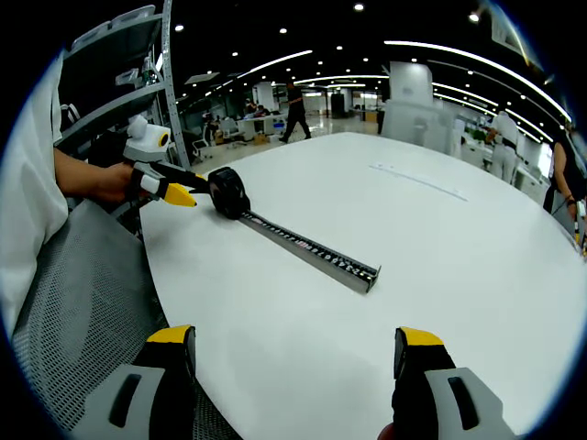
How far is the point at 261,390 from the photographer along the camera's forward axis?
0.117m

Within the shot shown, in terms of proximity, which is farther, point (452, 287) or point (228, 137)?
point (228, 137)

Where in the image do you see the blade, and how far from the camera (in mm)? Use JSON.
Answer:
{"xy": [312, 250], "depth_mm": 238}

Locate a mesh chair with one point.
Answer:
(83, 313)

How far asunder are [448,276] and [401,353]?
0.548 feet

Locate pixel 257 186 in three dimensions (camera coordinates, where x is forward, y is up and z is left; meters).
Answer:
(0.455, 0.111, 0.096)

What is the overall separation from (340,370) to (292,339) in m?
0.052

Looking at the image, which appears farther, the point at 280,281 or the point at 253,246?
the point at 253,246

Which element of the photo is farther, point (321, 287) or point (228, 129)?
point (228, 129)

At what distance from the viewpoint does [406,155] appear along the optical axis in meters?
0.569

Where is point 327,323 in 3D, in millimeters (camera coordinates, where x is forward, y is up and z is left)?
(166, -84, -29)

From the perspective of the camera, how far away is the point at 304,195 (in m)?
0.379

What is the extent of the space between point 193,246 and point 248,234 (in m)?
0.098

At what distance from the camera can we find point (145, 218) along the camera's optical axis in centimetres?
41.9

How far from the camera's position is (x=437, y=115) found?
74.1cm

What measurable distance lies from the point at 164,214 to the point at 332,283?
17.72 inches

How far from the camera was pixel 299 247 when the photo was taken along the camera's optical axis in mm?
247

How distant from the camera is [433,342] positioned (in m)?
0.074

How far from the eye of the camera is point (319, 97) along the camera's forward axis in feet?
16.289
